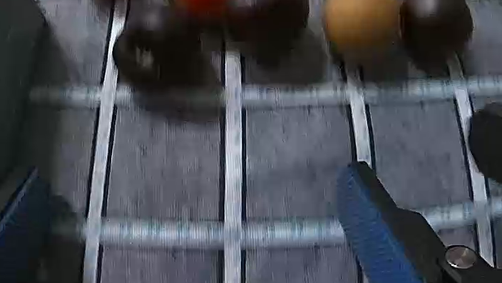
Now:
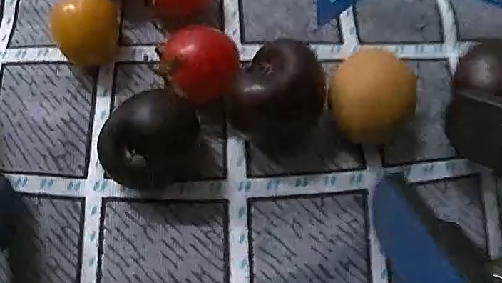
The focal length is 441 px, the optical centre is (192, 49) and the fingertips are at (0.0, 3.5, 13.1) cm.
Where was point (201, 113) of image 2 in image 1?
[202, 32]
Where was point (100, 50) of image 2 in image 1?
out of view
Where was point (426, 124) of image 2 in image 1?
[403, 49]
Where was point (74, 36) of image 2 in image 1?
out of view
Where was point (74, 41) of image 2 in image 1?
out of view
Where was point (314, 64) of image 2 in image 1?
out of view
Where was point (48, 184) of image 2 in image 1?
[68, 93]
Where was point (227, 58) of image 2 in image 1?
out of view
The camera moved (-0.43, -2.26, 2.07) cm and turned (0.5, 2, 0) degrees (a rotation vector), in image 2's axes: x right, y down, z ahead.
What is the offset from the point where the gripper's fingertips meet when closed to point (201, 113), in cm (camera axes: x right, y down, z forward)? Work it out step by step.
Same point in image 1: (202, 32)
Lens distortion: small
Corrected for the turn = (202, 32) rotated by (-0.5, -2, 0) degrees = (187, 36)
Shift in y = 36 - 113 = -77 px
Pixels from centre = 36 - 49 = -13 px
Depth = (focal length * move down - pixels from centre * move ahead) / shift = (441 * (-2.26) - (-13) * 2.07) / (-77) = (-996.66 - (-26.91)) / (-77) = -969.75 / (-77) = 12.6 cm
Right of the camera = (x - centre x) * depth / focal length = (201 - 192) * 12.6 / 441 = 0.3 cm
Down from the camera = (y - centre y) * depth / focal length = (113 - 49) * 12.6 / 441 = 1.8 cm
From the fingertips = (right, down, depth) - fingertips = (0.3, 1.8, 12.6) - (0.0, 3.5, 13.1) = (0.3, -1.7, -0.5) cm
Between the fingers? maybe
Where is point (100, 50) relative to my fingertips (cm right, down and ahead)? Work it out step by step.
Same point in image 1: out of view, so can't triangulate
Estimated depth ≈ 12.8 cm
Right of the camera = (x - centre x) * depth / focal length = (100 - 192) * 12.8 / 441 = -2.7 cm
Down from the camera = (y - centre y) * depth / focal length = (50 - 49) * 12.8 / 441 = 0.0 cm
From the fingertips = (right, down, depth) - fingertips = (-2.7, 0.0, 12.8) - (0.0, 3.5, 13.1) = (-2.7, -3.5, -0.3) cm
Between the fingers? no
